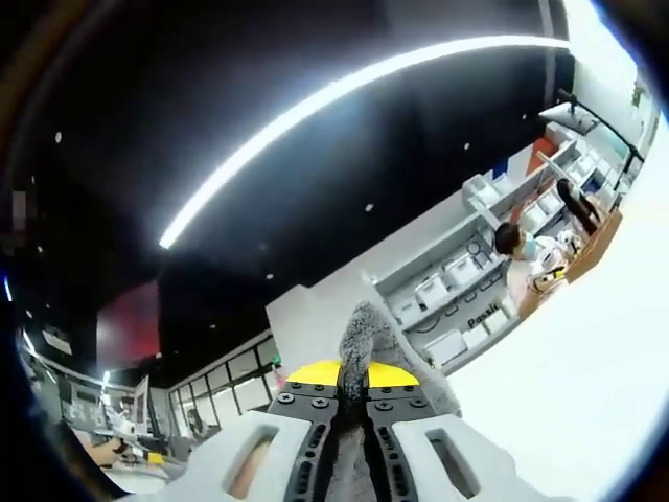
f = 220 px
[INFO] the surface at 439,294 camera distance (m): 2.00
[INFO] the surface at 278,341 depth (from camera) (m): 2.97
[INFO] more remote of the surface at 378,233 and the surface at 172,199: surface at 378,233
